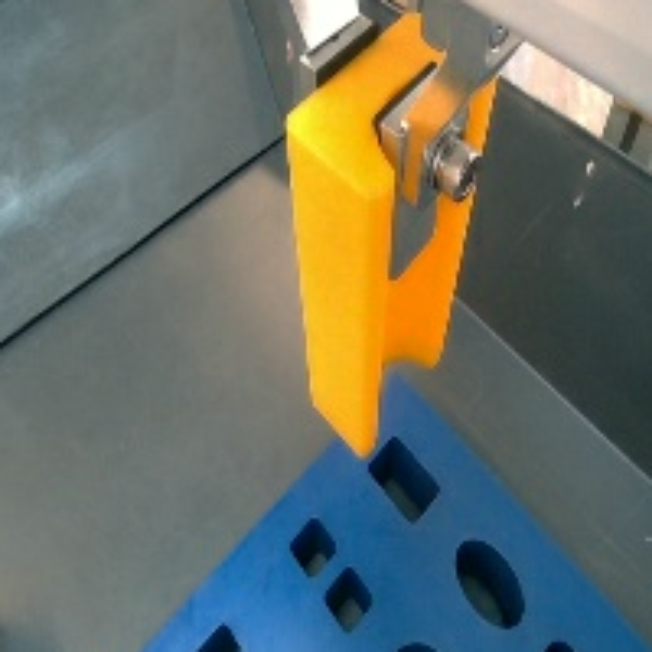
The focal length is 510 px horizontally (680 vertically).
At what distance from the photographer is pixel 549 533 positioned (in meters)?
0.366

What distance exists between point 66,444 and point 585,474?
0.414 metres

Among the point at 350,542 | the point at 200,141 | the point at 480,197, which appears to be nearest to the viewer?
the point at 350,542

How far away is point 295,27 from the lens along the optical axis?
4.69 inches

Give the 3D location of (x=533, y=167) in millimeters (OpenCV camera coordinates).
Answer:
(158, -91, 381)

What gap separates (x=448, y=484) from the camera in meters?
0.335

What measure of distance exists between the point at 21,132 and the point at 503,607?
0.507 metres

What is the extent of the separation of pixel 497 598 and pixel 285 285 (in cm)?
27.4

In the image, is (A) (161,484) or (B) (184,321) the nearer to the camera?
(A) (161,484)

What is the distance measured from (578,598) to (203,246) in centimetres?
39.8

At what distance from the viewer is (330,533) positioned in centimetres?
32.4

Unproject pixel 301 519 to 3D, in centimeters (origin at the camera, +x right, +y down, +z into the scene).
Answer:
(-1.6, 9.4, 33.0)

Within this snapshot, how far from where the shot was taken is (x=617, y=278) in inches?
14.03

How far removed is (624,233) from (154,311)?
39.5 centimetres

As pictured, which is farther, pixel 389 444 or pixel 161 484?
pixel 161 484

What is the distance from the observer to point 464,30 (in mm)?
99

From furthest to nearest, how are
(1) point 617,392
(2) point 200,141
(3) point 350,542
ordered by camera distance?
(2) point 200,141 > (1) point 617,392 > (3) point 350,542

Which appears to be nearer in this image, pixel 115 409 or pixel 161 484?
pixel 161 484

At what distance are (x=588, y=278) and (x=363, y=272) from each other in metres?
0.311

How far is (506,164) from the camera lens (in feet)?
1.299

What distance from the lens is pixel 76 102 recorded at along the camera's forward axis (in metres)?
0.496

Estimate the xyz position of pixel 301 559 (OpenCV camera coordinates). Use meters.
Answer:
(-0.016, 0.119, 0.347)

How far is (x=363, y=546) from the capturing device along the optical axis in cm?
31.9
